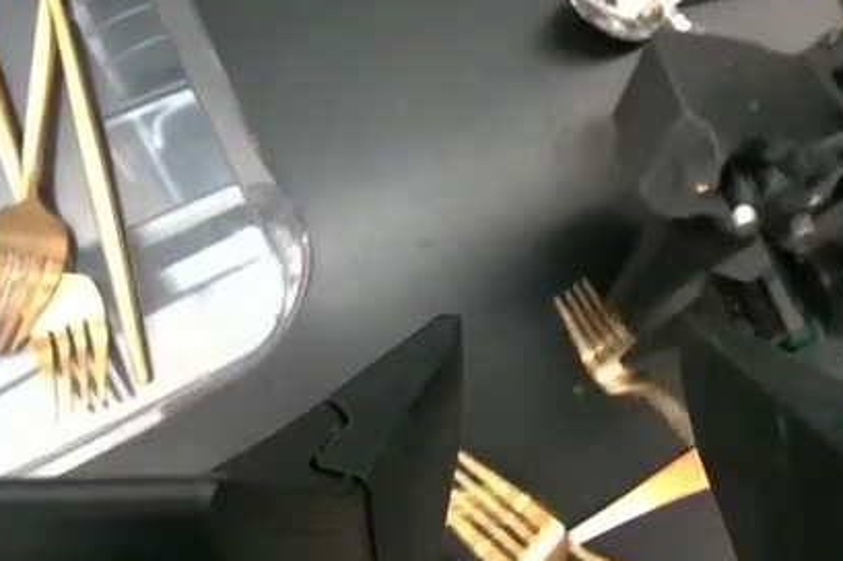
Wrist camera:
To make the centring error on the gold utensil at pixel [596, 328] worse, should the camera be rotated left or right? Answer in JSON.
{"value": "left"}
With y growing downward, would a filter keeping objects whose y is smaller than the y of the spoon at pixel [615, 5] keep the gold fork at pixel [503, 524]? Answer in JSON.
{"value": "no"}
